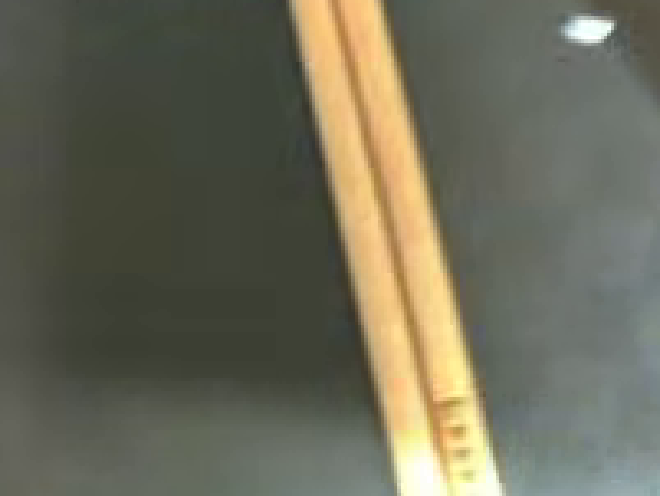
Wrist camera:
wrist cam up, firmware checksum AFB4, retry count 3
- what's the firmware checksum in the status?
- Checksum is AFB4
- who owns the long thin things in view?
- Can't tell from the photo.
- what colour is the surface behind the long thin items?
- It's dark grey.
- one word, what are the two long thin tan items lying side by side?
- Chopsticks
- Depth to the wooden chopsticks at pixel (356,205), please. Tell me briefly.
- The distance from the camera to the wooden chopsticks at pixel (356,205) is 181 mm.
